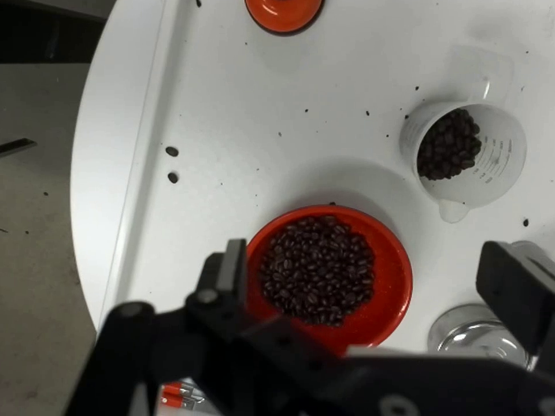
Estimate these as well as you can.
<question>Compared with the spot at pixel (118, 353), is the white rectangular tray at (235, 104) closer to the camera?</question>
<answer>nope</answer>
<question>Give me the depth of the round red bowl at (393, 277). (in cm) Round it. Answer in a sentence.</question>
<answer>The photo places the round red bowl at (393, 277) at a depth of 42 cm.</answer>
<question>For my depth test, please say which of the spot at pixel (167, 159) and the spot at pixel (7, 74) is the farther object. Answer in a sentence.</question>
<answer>In terms of distance to the camera, between the spot at pixel (167, 159) and the spot at pixel (7, 74) the larger belongs to the spot at pixel (7, 74).</answer>
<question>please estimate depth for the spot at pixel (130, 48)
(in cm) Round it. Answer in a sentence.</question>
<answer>The camera is separated from the spot at pixel (130, 48) by 39 cm.</answer>
